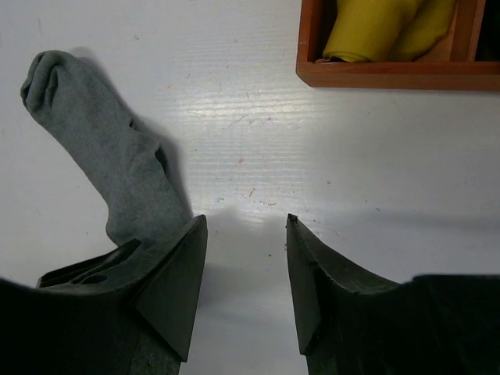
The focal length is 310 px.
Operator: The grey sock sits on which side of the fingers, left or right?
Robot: left
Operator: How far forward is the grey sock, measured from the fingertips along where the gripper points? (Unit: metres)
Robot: about 0.170 metres
